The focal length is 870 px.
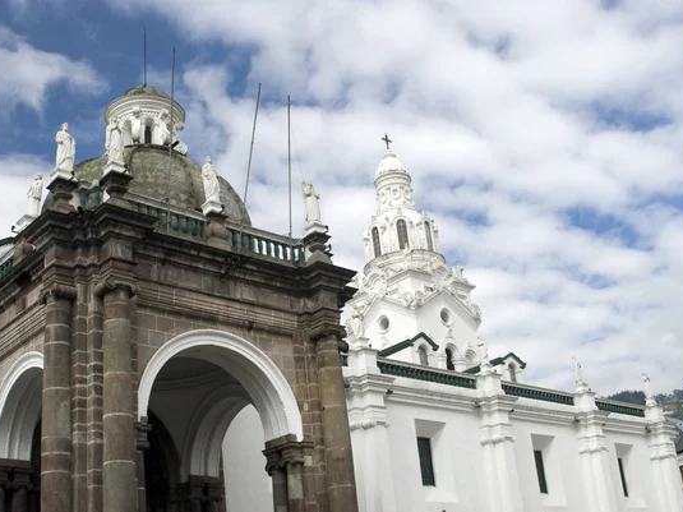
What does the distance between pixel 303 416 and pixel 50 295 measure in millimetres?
5413

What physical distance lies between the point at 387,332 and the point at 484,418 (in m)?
16.3

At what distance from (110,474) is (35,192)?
22.8 ft

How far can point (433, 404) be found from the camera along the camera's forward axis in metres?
28.0

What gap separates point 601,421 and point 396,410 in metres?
10.7

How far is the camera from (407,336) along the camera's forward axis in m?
44.2

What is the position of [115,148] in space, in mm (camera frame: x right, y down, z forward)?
(-4175, -1982, 16031)

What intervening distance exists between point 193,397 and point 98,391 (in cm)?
624

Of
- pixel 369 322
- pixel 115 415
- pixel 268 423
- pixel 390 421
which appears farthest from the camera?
pixel 369 322

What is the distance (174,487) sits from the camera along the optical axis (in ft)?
66.2

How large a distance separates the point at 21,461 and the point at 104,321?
4337 mm

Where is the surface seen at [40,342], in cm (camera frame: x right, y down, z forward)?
(-552, 159, 1586)

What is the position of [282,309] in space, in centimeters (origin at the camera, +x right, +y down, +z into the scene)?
(-120, 109, 1772)

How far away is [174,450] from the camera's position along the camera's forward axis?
2044 centimetres

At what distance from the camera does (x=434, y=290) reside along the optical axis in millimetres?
46113

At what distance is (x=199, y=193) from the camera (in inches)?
840

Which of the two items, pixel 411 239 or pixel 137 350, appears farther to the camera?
pixel 411 239

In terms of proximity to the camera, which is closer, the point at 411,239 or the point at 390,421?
the point at 390,421

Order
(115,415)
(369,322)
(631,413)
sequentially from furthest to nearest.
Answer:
1. (369,322)
2. (631,413)
3. (115,415)

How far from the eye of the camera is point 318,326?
58.3 ft

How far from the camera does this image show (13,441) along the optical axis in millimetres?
17152

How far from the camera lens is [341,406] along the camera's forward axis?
679 inches

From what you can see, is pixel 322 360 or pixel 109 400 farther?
pixel 322 360
